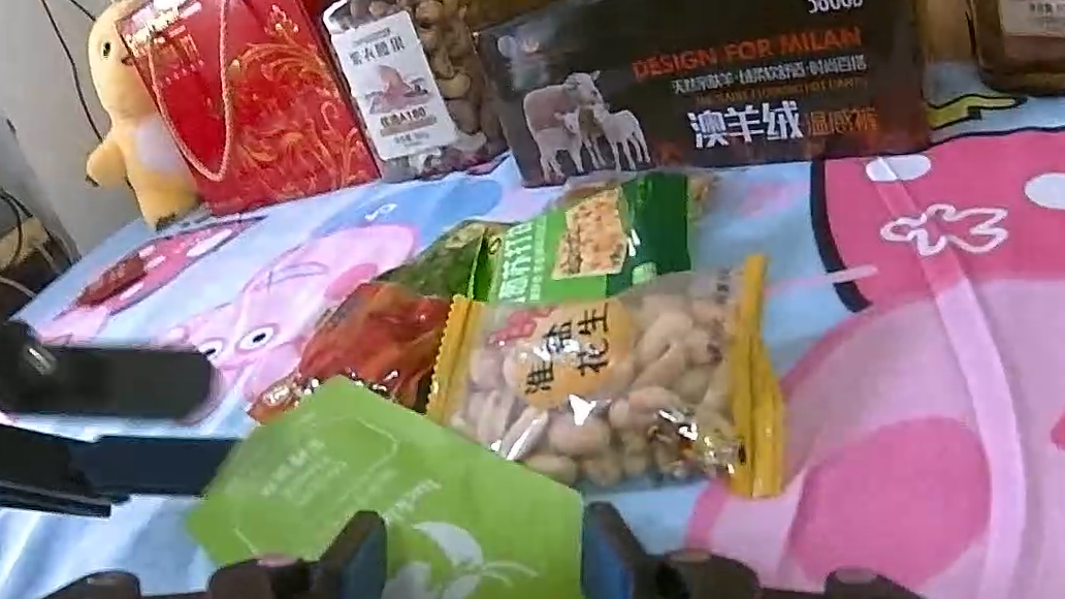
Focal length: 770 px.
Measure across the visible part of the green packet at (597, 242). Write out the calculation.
Physical size ≈ 6.8 cm
Opposite edges: (490, 272), (691, 217)
Size in pixels = √((691 − 490)² + (272 − 217)²) = 208 px
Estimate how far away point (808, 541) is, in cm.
13.8
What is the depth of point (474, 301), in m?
0.234
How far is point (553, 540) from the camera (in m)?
0.136
